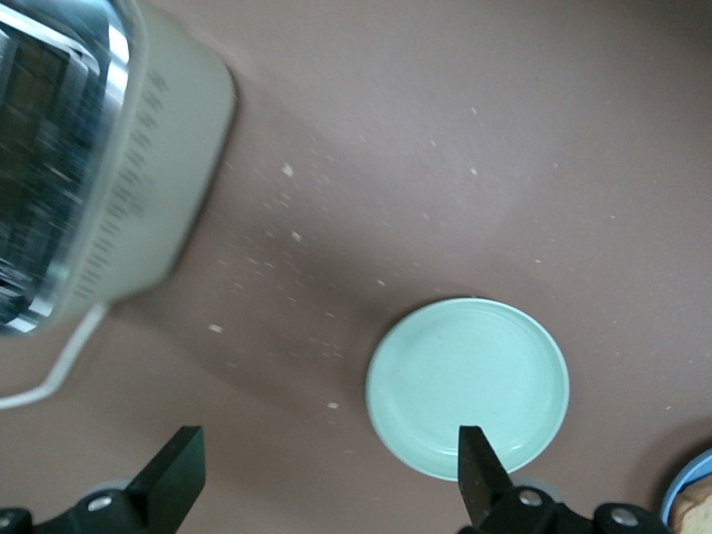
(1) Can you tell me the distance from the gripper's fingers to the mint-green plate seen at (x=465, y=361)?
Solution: About 307 millimetres.
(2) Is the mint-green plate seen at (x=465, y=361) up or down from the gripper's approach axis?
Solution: Down.
